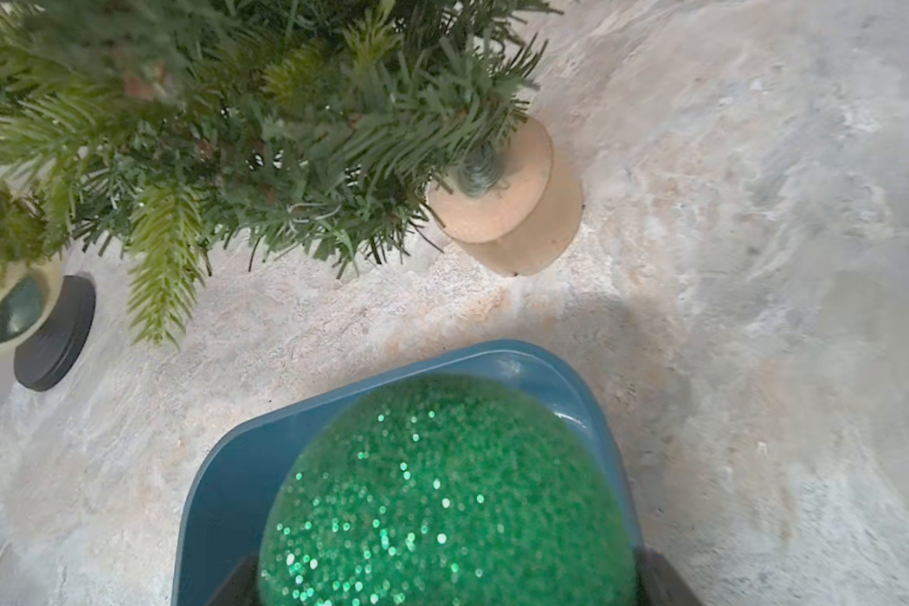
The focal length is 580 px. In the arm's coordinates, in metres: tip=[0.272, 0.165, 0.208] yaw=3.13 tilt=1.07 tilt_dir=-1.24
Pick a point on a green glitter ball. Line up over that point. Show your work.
Green glitter ball: pixel (448, 551)
Spot straight below the gripper: (448, 578)
Gap right in the picture ~ 0.011 m
Gap up in the picture ~ 0.003 m
Picture right, in the arm's axes = (cos(yaw), sin(yaw)) = (cos(3.13), sin(3.13)) = (-1.000, 0.012)
Picture up, in the arm's axes = (-sin(yaw), cos(yaw)) = (-0.012, -1.000)
Move = gap right * picture right + gap up * picture up = 0.011 * (-1.000, 0.012) + 0.003 * (-0.012, -1.000) = (-0.011, -0.003) m
New position = tip + move = (0.272, 0.165) + (-0.011, -0.003) = (0.261, 0.162) m
Length of the move = sqrt((-0.011)**2 + (-0.003)**2) = 0.011 m
Already lined up (within 0.02 m)? 0.011 < 0.02, so yes
